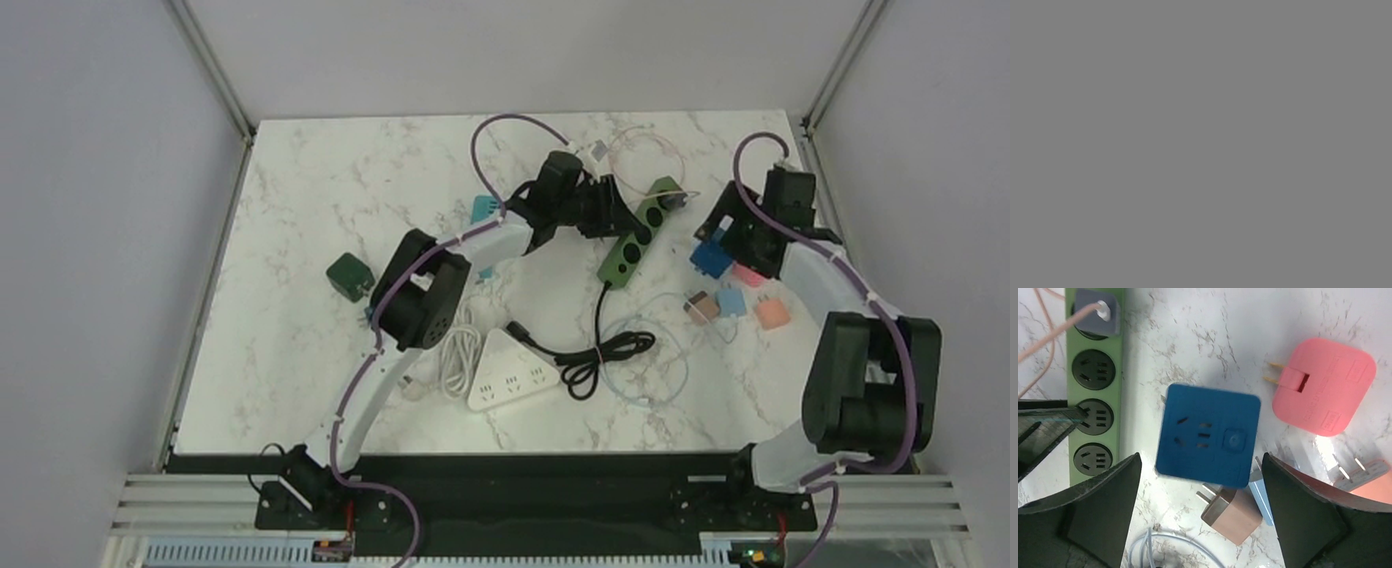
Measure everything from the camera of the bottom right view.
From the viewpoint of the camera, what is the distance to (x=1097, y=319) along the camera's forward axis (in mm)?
165

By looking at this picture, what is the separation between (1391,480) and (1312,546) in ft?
0.378

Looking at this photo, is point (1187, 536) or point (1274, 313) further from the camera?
point (1187, 536)

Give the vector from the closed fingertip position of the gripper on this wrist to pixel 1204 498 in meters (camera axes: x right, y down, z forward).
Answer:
(0.002, 0.052, 0.088)

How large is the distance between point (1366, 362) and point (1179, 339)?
15.0 cm

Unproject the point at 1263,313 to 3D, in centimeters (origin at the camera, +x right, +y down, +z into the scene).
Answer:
(4.8, -9.3, 18.3)

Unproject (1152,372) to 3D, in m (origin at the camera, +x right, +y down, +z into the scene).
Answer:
(-0.051, -0.056, 0.229)

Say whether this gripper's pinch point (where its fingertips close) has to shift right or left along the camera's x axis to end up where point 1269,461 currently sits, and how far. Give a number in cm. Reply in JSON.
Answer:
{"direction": "right", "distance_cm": 4.0}

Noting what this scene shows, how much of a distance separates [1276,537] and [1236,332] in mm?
195

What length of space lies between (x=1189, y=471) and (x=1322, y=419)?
0.108 meters

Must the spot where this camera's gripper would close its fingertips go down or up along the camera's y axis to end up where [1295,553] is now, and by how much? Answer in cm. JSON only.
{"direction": "down", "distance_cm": 3.3}

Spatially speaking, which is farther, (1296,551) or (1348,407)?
(1348,407)

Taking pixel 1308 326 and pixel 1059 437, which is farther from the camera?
pixel 1059 437

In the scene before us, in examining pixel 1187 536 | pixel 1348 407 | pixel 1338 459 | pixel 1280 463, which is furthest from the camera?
pixel 1187 536

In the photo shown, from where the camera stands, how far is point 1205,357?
20.7 centimetres

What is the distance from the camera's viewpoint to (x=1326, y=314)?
169 millimetres

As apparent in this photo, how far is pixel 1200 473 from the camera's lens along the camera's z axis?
0.428ft

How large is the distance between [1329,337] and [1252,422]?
100mm

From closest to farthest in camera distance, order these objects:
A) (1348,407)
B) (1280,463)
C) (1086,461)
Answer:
(1280,463)
(1348,407)
(1086,461)

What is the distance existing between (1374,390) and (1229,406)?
116 millimetres

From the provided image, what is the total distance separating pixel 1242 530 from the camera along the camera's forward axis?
0.202 meters

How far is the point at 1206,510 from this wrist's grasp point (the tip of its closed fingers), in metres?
0.085

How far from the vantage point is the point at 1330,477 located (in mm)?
192

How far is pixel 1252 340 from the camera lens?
191 mm

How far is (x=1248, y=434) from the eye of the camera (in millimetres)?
135

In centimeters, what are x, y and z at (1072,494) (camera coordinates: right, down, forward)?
(-4.9, 2.5, 8.5)

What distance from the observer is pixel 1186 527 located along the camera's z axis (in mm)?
255
